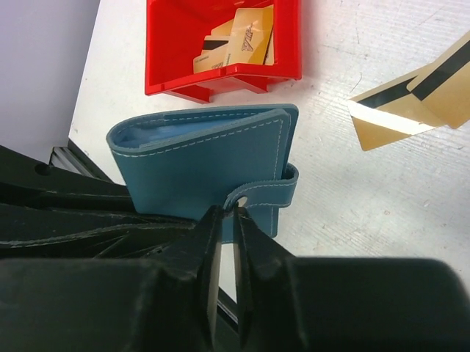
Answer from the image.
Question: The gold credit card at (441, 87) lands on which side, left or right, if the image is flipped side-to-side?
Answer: Left

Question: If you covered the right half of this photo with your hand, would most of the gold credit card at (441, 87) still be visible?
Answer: No

